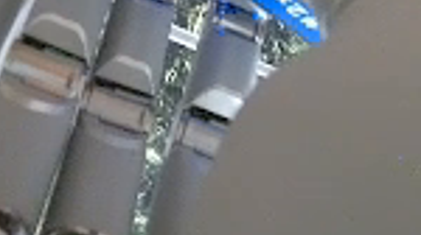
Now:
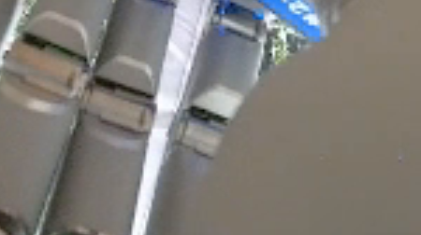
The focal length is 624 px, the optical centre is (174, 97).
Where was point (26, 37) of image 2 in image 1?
moved
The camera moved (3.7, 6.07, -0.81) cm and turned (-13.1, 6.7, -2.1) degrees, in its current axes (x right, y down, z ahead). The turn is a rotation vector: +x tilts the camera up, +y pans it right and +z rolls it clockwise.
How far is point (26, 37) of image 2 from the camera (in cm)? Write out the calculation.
Same point in image 1: it moved, so can't triangulate
Estimated depth ≈ 12.3 cm
